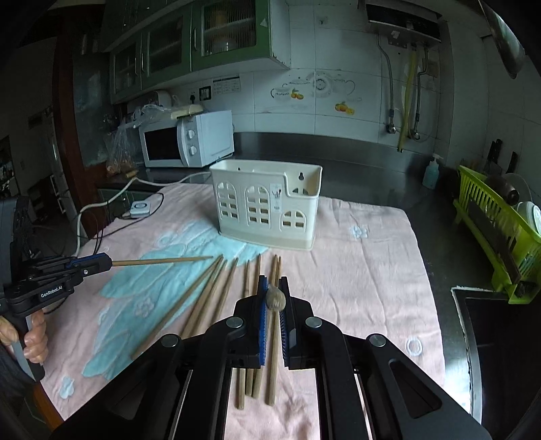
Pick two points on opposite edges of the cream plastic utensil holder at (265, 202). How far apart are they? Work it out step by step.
True size ≈ 15.6 cm
Edge pixels: (258, 243), (266, 161)
Apparent size = √((266 - 258)² + (243 - 161)²) = 82 px
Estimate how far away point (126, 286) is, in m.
0.300
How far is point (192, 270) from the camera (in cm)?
33.9
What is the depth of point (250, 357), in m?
0.060
